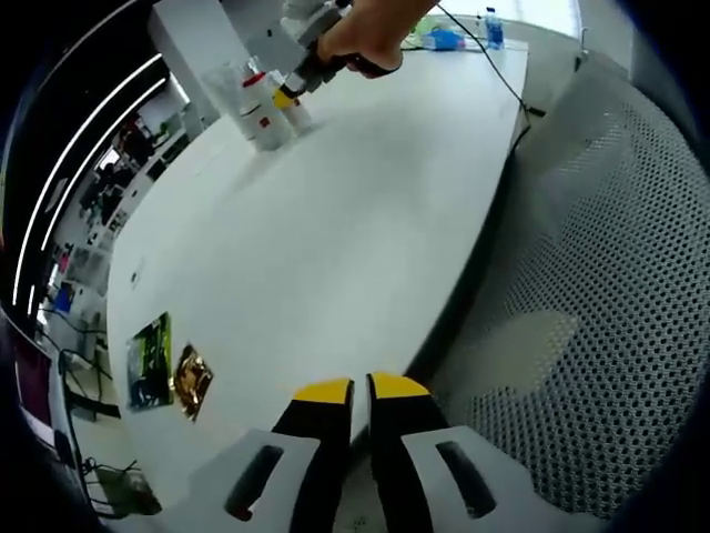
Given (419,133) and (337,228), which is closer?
(337,228)

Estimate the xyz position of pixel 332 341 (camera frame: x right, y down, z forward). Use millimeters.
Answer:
(-19, 52, 156)

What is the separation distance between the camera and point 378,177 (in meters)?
0.226

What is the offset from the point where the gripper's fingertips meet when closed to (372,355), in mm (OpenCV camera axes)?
(11, 7, 20)

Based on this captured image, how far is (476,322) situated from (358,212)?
0.442ft

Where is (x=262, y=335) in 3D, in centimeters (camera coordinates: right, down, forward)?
(-7.8, 5.6, 17.4)

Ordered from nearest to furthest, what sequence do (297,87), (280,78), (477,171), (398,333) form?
(398,333), (477,171), (297,87), (280,78)

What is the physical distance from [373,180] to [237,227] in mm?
168

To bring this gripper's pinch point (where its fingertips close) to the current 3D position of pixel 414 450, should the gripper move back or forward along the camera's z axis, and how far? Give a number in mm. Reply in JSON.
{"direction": "back", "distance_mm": 71}

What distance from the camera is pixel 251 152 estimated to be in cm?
37.0

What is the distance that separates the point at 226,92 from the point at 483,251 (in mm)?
398

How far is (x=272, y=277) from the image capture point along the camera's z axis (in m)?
0.200

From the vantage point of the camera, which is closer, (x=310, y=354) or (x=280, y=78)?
(x=310, y=354)

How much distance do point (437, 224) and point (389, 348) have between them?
0.334ft

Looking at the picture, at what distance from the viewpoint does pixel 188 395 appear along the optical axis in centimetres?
16.1

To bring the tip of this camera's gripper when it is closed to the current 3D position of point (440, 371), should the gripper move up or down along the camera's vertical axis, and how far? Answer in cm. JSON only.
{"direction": "down", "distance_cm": 1.9}

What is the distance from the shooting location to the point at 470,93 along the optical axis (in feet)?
0.954

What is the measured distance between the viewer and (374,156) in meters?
0.248

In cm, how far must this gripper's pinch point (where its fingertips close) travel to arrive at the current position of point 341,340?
3.3

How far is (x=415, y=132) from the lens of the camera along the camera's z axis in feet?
0.837

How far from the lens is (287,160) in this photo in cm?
30.2

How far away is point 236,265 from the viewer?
8.76 inches

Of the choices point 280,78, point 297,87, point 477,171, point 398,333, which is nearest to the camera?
point 398,333

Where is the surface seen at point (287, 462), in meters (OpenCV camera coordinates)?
(-0.020, 0.056, 0.047)

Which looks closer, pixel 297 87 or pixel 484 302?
pixel 484 302

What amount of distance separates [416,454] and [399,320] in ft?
0.337

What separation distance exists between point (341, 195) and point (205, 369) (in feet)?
0.709
